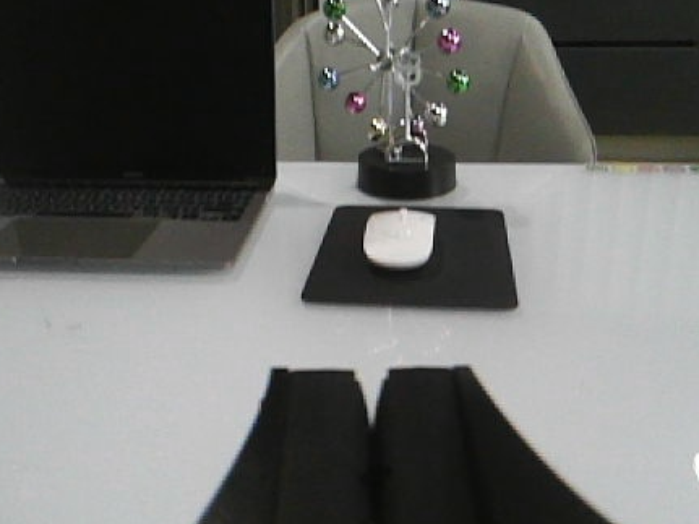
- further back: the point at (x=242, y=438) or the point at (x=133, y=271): The point at (x=133, y=271)
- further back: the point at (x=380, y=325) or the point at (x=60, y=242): The point at (x=60, y=242)
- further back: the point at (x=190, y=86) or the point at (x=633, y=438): The point at (x=190, y=86)
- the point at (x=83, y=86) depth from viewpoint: 827mm
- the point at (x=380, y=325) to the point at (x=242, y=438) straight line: 151mm
